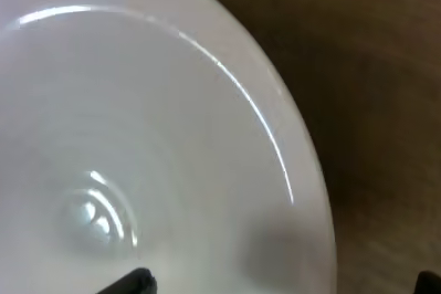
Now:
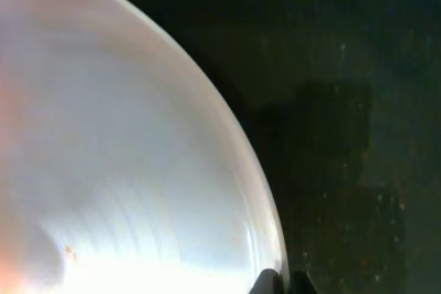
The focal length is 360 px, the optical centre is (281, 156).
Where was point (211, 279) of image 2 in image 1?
out of view
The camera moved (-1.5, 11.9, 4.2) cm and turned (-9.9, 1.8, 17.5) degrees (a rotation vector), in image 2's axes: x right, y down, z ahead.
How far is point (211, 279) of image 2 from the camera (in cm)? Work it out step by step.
Match in image 1: out of view, so can't triangulate
Depth ≈ 11.1 cm
